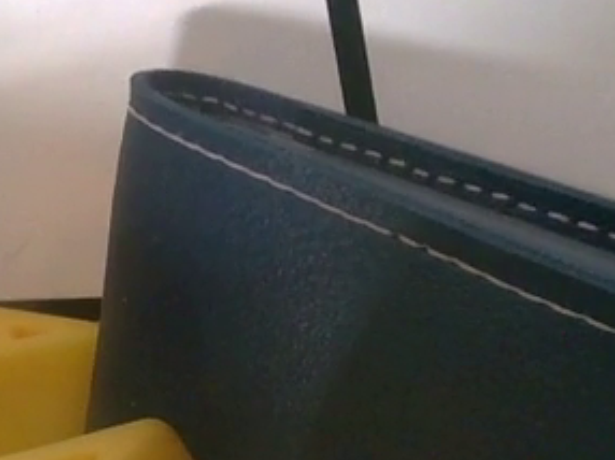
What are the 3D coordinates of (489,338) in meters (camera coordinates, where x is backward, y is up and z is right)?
(-0.080, -0.010, 0.017)

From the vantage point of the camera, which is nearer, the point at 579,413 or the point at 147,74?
the point at 579,413

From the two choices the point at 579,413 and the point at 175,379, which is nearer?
the point at 579,413

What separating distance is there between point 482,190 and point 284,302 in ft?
0.08

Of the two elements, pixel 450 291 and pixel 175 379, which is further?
pixel 175 379

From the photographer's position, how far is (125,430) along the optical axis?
0.323 ft

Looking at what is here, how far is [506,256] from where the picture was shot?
7.8 cm

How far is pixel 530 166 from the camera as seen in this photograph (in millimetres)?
89

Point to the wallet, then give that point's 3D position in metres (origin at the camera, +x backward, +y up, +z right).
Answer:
(467, 370), at (-0.081, -0.013, 0.015)

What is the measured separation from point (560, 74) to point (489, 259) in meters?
0.02

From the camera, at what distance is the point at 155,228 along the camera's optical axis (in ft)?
0.33

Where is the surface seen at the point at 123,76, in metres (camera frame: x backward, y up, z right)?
(-0.115, 0.021, -0.025)

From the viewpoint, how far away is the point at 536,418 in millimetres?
78

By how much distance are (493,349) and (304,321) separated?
2.1 cm

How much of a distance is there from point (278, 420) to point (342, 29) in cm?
4.5

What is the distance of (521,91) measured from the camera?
8.8 centimetres

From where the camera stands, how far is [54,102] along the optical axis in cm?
12.4

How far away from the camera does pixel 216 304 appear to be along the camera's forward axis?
0.10m
